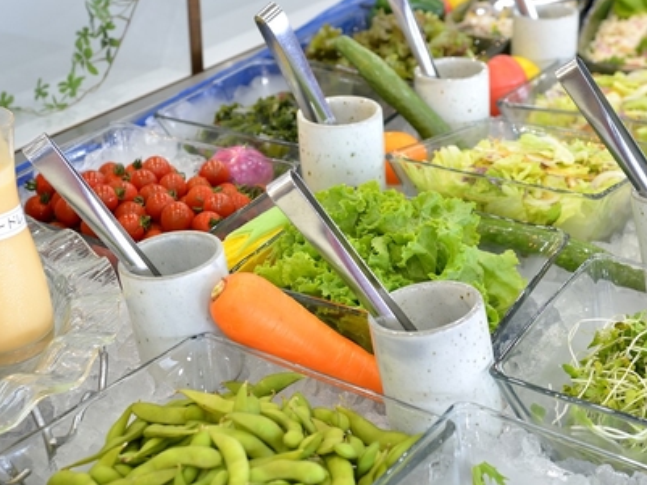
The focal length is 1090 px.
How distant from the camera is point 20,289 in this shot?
1048mm

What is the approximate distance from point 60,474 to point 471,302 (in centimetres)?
40

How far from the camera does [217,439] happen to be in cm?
91

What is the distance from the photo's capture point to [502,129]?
166 cm

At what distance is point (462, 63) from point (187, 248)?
0.74 m

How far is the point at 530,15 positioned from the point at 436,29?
17cm

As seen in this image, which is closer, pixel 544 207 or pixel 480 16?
pixel 544 207

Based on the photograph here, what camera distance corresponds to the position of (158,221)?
1.42 meters

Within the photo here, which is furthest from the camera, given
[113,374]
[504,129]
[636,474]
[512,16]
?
[512,16]

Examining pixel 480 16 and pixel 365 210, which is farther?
pixel 480 16

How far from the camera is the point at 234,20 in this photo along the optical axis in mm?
2085

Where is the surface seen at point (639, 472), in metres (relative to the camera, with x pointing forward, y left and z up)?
(0.90, -0.26, -0.19)

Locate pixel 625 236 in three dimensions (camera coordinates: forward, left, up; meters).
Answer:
(1.46, -0.41, 0.01)

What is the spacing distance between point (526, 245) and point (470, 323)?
0.34m

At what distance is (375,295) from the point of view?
1.03 meters

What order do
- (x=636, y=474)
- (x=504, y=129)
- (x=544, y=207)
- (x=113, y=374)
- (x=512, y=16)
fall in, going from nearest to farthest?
(x=636, y=474), (x=113, y=374), (x=544, y=207), (x=504, y=129), (x=512, y=16)

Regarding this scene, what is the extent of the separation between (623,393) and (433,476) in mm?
233

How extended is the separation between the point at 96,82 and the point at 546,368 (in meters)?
1.03

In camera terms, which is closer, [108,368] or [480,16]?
[108,368]

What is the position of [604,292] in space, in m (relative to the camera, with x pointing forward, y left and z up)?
(1.22, -0.32, -0.06)

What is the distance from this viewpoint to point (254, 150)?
1605 mm

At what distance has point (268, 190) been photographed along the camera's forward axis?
99 centimetres

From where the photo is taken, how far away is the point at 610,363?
3.57 feet
